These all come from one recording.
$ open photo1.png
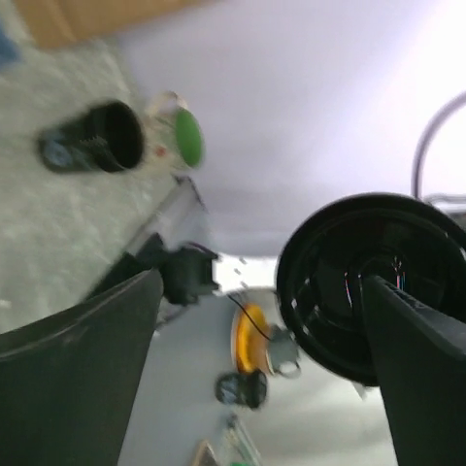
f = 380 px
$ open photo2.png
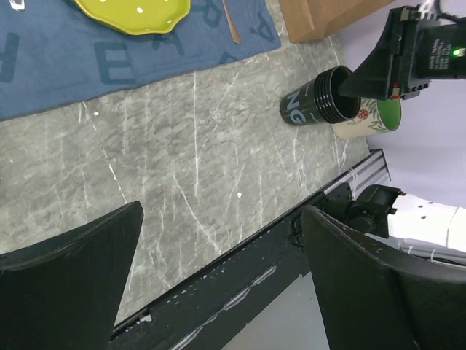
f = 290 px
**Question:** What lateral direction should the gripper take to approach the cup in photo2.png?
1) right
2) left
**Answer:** 1

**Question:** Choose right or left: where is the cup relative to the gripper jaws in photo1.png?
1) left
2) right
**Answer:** 1

